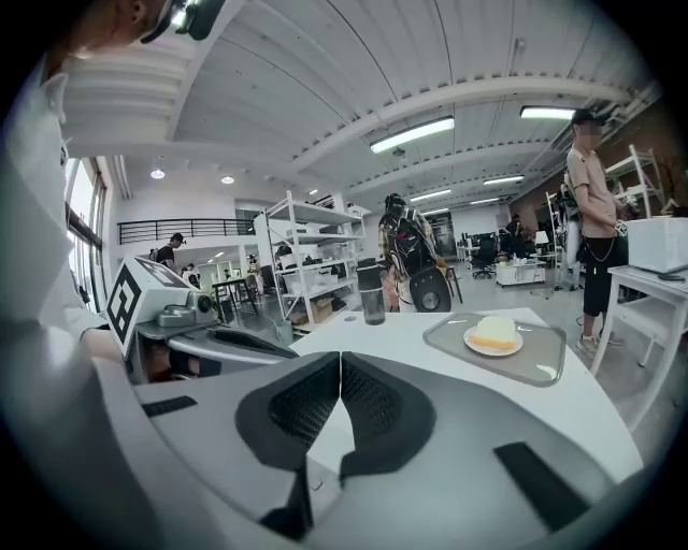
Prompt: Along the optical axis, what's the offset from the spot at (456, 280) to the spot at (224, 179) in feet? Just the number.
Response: 11

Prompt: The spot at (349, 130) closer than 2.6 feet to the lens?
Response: No

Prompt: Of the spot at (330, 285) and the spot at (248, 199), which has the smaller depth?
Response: spot at (330, 285)

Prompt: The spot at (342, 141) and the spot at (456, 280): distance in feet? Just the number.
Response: 9

